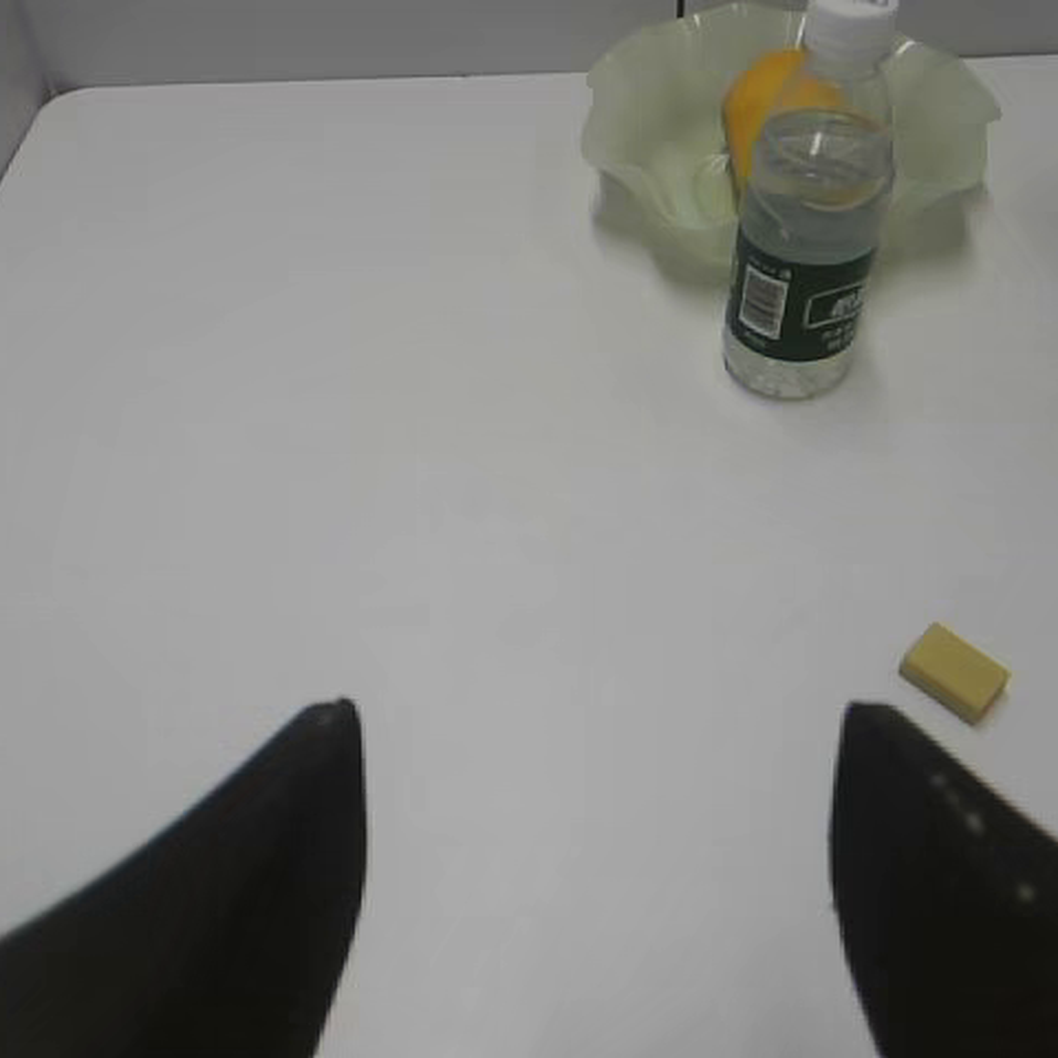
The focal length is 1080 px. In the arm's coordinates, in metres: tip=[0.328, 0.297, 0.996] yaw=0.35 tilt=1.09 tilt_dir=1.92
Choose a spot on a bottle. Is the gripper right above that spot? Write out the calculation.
Bottle: at (814, 203)
Going straight down, the gripper lands: below the image
Offset right in the image ≈ 0.089 m
Offset up in the image ≈ 0.304 m
Image right, in the arm's axes = (cos(yaw), sin(yaw)) = (cos(0.35), sin(0.35)) = (0.939, 0.343)
Image up, in the arm's axes = (-sin(yaw), cos(yaw)) = (-0.343, 0.939)
Move = offset right * image right + offset up * image up = 0.089 * (0.939, 0.343) + 0.304 * (-0.343, 0.939) = (-0.021, 0.316) m
New position = tip + move = (0.328, 0.297) + (-0.021, 0.316) = (0.307, 0.613) m
Distance to move = sqrt((-0.021)^2 + 0.316^2) = 0.317 m
Lined up (within 0.02 m)? 0.317 >= 0.02, so no
